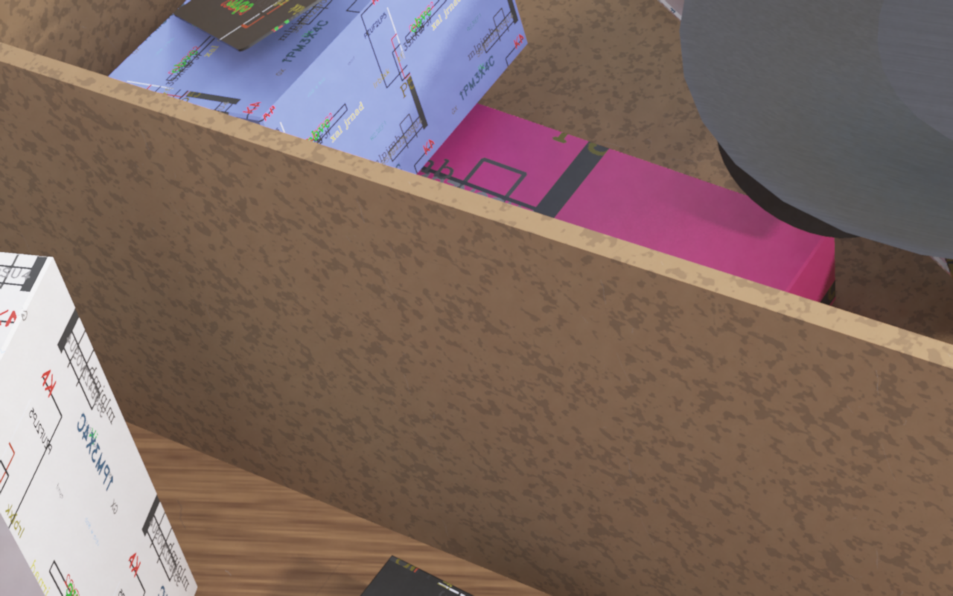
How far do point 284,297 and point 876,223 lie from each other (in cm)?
17.0

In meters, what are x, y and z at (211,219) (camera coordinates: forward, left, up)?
(0.572, 0.074, 0.022)

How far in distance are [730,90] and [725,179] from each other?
161mm

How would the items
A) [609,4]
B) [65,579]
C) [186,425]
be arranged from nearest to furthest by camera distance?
[65,579] < [186,425] < [609,4]

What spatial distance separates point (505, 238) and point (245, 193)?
0.086 m

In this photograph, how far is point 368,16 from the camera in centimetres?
64.7

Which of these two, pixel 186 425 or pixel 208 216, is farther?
pixel 186 425

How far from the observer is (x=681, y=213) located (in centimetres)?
67.2

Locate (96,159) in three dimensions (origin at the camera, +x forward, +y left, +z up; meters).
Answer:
(0.581, 0.108, 0.039)

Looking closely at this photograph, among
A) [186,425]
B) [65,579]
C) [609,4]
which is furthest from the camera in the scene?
[609,4]

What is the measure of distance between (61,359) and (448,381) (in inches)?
4.15

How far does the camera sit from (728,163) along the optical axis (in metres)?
0.630

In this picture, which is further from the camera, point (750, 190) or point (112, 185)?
point (750, 190)

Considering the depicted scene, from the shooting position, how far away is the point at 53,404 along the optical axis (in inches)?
21.39

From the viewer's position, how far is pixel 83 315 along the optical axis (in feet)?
2.159

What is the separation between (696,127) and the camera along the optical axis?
75.1cm

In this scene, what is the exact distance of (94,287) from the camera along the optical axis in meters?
0.639

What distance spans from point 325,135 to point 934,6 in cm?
18.9

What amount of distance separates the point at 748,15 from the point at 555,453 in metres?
0.142

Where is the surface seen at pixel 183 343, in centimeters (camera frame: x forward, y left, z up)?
(63.5, 9.1, -1.4)

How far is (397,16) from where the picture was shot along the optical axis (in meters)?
0.660

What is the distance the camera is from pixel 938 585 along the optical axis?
515 millimetres
